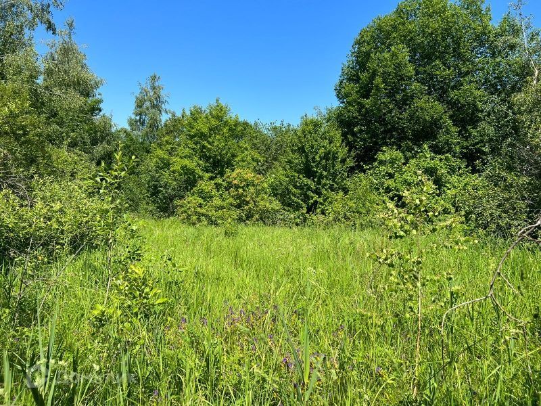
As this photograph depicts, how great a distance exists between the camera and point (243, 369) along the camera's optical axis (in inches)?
73.7

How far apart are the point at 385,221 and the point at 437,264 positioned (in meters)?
2.97

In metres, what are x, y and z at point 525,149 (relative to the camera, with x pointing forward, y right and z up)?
(9.63, 7.90, 1.64)

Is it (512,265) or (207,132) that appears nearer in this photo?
(512,265)

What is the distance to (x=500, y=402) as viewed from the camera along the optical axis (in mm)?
1521

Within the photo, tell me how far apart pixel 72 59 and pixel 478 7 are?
82.4 feet

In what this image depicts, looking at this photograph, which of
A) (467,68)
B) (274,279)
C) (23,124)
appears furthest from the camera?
(467,68)

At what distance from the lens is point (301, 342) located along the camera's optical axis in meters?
2.03

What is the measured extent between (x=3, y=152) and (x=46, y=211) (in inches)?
121

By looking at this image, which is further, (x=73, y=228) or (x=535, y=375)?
(x=73, y=228)

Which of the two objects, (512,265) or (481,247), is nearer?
(512,265)

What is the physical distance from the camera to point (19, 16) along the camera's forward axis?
13.4m

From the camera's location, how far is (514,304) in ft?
9.14

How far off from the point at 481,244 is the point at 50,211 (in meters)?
7.16

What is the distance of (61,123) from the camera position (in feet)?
79.6

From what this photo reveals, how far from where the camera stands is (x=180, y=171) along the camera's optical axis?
21.9 meters

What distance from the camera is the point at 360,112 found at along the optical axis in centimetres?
1995

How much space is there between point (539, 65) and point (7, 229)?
21001 millimetres

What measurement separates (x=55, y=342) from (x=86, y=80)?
19083 millimetres

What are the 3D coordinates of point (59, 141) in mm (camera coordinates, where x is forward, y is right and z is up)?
(21875, -14858, 4350)

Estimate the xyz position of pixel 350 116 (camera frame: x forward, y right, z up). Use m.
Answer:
(19.94, 5.14, 5.57)

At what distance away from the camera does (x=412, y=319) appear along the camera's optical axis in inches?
96.0

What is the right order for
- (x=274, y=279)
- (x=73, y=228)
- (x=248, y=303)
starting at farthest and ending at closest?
(x=73, y=228), (x=274, y=279), (x=248, y=303)
